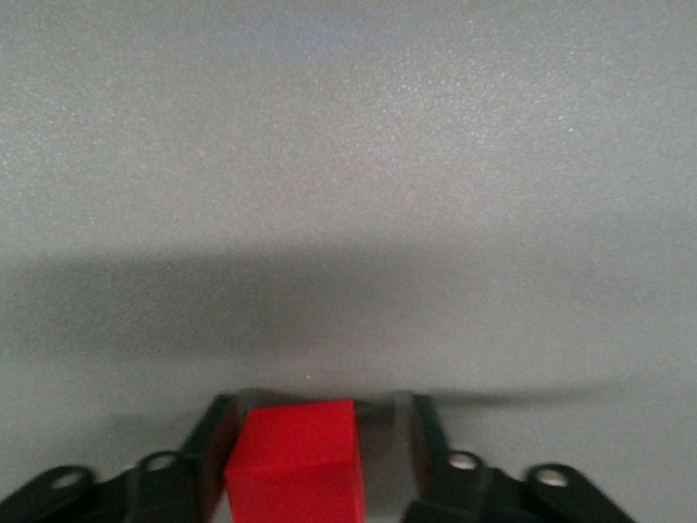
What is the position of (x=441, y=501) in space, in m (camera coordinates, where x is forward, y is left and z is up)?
(0.094, -0.018, -0.047)

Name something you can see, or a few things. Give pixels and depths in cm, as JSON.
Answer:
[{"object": "red cube", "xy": [293, 476], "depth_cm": 12.2}]

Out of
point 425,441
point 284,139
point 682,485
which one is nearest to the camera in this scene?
point 425,441

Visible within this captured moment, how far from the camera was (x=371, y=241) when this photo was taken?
152mm

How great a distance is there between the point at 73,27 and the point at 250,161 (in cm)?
6.6

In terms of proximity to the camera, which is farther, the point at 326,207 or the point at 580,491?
the point at 326,207

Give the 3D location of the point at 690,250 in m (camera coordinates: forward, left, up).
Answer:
(0.155, -0.112, 0.004)

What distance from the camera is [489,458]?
0.164m

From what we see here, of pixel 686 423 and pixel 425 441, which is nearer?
pixel 425 441

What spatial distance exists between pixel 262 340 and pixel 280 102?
7.5 centimetres

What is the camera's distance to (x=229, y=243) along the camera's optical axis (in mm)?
151

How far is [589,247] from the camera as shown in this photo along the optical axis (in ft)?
0.504

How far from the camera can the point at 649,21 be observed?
5.67 inches

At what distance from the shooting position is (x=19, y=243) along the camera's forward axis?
0.489 ft

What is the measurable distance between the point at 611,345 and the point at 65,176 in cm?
18.5

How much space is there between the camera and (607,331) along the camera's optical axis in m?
0.158

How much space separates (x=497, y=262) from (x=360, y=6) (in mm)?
90

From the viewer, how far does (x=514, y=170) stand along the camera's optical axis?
0.491 feet
